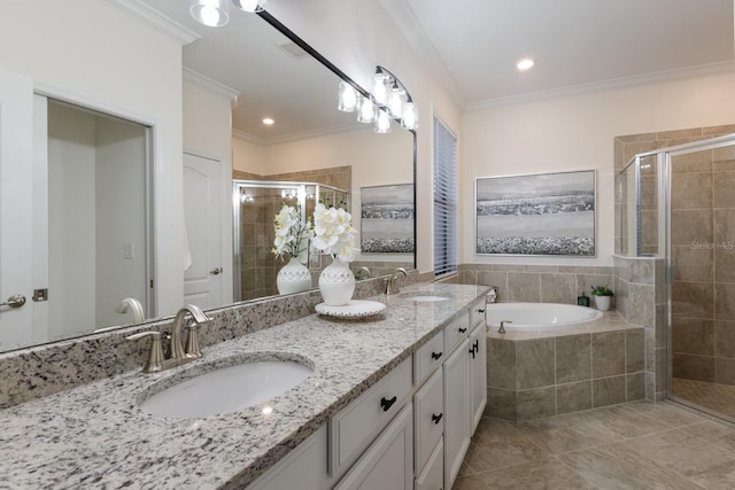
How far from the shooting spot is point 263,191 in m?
1.34

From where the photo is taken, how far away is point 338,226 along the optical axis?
59.1 inches

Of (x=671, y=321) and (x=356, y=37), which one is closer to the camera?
(x=356, y=37)

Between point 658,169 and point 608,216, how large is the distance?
0.63 metres

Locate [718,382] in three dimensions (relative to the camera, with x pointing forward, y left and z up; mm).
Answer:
(2771, -2620, -1029)

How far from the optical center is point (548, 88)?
137 inches

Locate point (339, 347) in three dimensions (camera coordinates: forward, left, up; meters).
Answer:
(1.05, 0.08, -0.29)

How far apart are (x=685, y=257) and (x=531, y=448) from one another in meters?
1.84

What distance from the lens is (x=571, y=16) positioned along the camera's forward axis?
2400 mm

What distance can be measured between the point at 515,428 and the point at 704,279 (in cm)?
181

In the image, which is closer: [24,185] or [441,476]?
[24,185]

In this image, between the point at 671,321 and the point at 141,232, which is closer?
the point at 141,232

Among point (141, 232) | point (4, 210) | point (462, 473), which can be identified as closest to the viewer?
point (4, 210)

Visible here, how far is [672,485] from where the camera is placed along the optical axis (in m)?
1.73

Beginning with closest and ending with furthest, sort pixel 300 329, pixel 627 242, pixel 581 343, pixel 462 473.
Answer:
pixel 300 329
pixel 462 473
pixel 581 343
pixel 627 242

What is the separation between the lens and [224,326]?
1.11 m

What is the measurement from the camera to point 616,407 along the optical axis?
2.52 metres

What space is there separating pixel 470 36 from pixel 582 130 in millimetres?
1565

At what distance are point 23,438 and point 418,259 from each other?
226 cm

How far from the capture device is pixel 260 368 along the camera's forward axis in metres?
0.97

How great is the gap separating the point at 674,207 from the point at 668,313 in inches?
31.1

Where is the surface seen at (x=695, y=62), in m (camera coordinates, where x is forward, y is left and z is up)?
(2.98, -2.63, 1.47)

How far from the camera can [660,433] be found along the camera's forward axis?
219 cm
